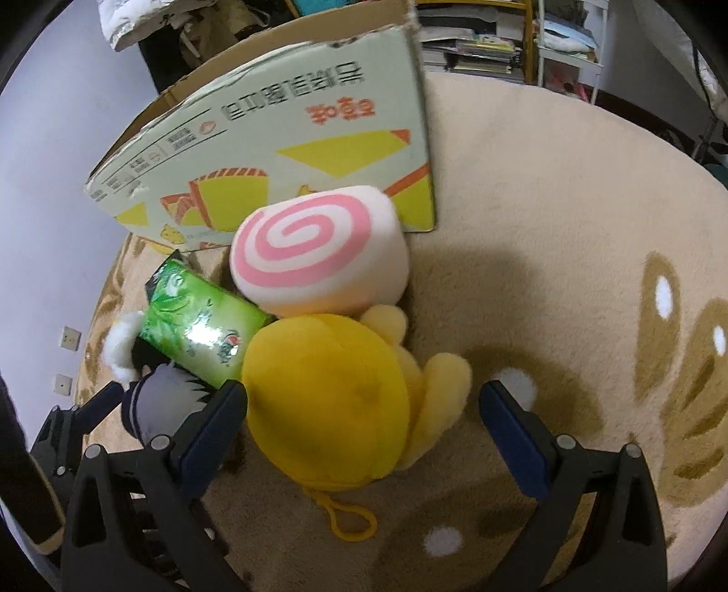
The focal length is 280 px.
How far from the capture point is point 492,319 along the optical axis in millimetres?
131

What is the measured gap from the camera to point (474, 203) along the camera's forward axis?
0.509 feet

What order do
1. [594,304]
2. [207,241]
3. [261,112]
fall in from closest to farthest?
[261,112]
[594,304]
[207,241]

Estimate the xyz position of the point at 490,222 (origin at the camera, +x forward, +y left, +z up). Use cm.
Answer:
(14.8, -7.5, 4.7)

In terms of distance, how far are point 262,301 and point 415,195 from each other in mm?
84

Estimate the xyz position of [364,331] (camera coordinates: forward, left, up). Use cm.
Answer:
(9.6, 0.0, -1.0)

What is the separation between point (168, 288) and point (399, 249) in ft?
0.426

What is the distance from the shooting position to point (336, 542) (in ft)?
0.367

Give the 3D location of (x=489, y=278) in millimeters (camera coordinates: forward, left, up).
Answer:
(138, -67, 13)

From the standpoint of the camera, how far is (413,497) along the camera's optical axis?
113mm

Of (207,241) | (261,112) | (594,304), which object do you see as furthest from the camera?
(207,241)

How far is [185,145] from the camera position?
3.76 inches

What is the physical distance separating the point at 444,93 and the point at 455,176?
12.4cm

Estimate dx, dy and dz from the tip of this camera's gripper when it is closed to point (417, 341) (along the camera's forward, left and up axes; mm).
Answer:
(9, -26, 17)

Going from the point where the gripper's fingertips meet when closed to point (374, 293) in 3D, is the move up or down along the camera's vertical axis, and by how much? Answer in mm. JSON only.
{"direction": "up", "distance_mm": 40}

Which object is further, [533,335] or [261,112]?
[533,335]

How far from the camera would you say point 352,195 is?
11.2 centimetres

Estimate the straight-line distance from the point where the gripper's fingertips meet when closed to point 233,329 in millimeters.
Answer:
74

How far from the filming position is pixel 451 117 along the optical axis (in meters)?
0.189

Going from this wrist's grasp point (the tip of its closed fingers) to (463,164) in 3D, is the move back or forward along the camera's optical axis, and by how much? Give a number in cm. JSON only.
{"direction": "forward", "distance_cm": 3.9}

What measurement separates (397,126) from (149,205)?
0.165 meters

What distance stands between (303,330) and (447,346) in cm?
7.3

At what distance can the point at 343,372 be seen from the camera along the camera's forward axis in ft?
0.290

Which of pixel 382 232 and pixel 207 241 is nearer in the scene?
pixel 382 232

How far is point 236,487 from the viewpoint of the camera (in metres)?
0.138

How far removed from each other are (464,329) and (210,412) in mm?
118

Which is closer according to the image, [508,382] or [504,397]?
[504,397]
